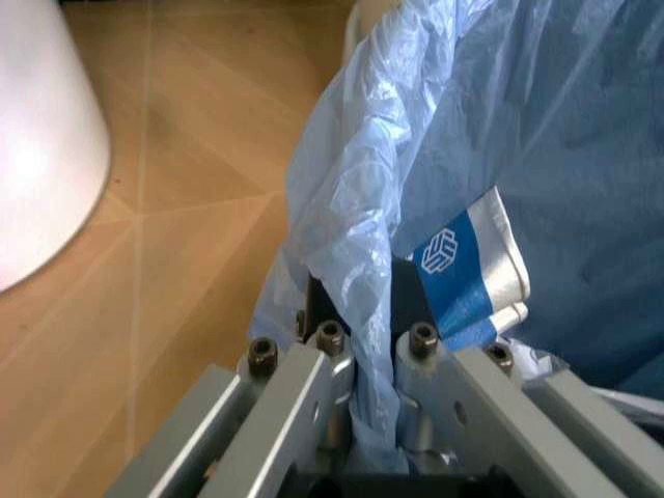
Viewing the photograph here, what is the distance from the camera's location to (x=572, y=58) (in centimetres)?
16.2

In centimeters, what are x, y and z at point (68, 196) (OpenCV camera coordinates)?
(-33.7, -5.3, 42.7)

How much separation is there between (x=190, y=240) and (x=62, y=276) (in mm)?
174

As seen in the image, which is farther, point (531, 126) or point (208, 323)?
point (208, 323)

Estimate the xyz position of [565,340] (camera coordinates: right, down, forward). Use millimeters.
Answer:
(160, 46, 222)

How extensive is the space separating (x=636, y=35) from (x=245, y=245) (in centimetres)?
45.9

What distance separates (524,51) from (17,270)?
557 mm

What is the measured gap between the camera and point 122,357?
432 mm

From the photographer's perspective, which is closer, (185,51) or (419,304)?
(419,304)

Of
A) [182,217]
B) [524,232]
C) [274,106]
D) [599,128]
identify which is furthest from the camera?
[274,106]

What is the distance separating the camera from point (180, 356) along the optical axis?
441 millimetres

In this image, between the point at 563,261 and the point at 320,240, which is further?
the point at 563,261

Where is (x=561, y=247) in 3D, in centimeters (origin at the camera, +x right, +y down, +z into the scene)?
(14.6, -0.2, 20.6)

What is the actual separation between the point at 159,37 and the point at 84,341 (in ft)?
1.602

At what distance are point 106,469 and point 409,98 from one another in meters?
0.453

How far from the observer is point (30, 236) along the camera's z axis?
40.3 centimetres

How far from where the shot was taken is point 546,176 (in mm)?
194

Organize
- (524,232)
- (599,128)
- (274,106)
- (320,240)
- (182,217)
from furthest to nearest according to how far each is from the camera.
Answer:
1. (274,106)
2. (182,217)
3. (524,232)
4. (599,128)
5. (320,240)

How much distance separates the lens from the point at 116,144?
0.564m

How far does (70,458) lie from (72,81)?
337 mm

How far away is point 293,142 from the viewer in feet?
1.988

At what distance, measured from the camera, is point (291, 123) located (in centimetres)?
62.5

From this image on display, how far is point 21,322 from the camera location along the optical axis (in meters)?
0.435
